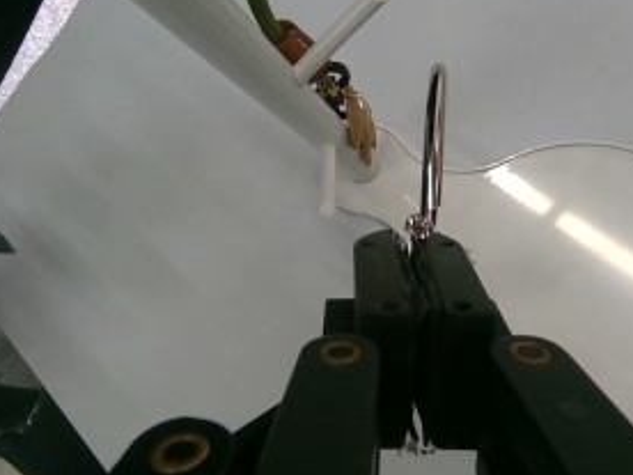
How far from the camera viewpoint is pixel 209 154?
0.377 meters

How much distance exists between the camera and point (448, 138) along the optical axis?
309 mm

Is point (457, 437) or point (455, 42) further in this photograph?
point (455, 42)

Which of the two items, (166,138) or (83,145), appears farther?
(83,145)

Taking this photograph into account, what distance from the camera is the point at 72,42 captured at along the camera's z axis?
44.4cm

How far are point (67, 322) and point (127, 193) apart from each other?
0.368 feet

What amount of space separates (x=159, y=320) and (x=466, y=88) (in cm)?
26.9

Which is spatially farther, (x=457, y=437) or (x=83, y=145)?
(x=83, y=145)

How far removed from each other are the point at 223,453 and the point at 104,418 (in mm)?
376

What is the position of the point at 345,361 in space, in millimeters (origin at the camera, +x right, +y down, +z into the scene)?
(4, 18, 71)

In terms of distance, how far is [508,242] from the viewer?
0.276 meters

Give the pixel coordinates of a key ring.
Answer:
[434, 141]

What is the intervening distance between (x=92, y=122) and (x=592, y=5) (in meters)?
0.377

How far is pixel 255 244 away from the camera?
35.3 cm

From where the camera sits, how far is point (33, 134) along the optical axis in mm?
448

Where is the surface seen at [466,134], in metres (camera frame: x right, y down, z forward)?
(0.094, -0.065, 0.305)

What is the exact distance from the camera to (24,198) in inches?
17.44

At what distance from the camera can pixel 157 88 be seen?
403 mm

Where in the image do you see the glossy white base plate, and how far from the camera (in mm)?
[611,253], 255 mm
